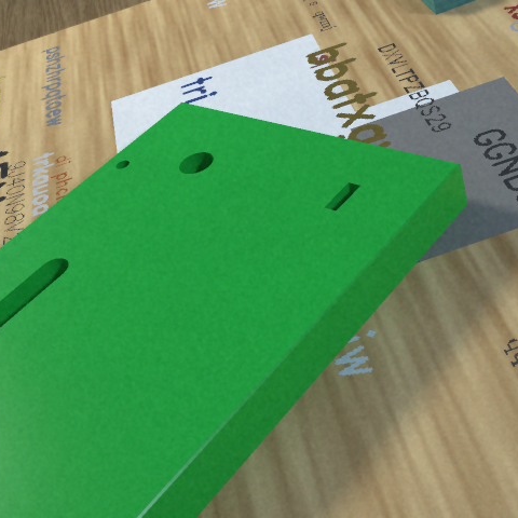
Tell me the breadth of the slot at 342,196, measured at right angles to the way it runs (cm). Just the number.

0.4

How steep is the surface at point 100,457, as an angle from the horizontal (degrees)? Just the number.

0

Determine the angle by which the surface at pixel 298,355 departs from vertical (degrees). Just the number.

0

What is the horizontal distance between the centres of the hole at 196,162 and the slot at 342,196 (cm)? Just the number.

5.8

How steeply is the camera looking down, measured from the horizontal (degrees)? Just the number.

38

